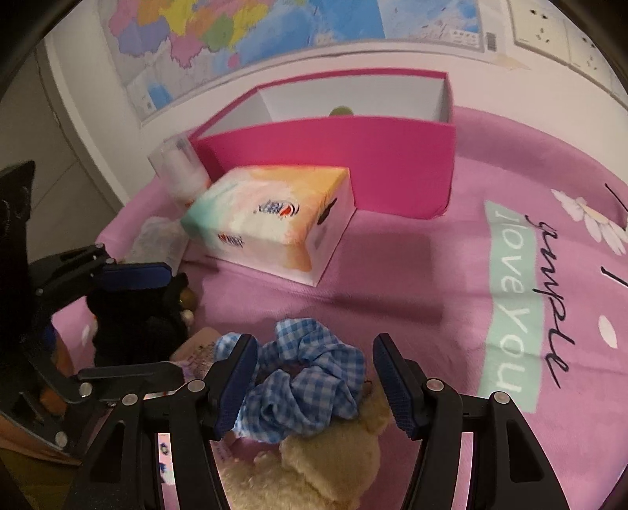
Operator: please estimate depth for the spot at (264, 146)
Use cm. Just the number.
Robot: 18.7
Operator: How distant is the spot at (510, 283) from the spot at (424, 113)? Use cm. Just the number.
Robot: 23.6
Operator: The spot at (264, 140) or the spot at (424, 113), which one's closer?
Robot: spot at (264, 140)
Operator: Is the gap between the camera and the spot at (391, 189) smaller than 40cm? Write 1 for yes and 0 for no.
Robot: 1
Operator: At what distance from the camera does the spot at (389, 260) appear? Use cm. Just the number.
Robot: 17.5
Operator: How far does the spot at (510, 283) lie from the point of view of this shot? Use cm. Just the number.
Robot: 13.7
Operator: Estimate the distance between the camera and the spot at (218, 317). Use cm. Just the number.
Robot: 17.9
Operator: Can you estimate how far the spot at (218, 317) is from the spot at (391, 189)? Use cm. Just the number.
Robot: 17.2
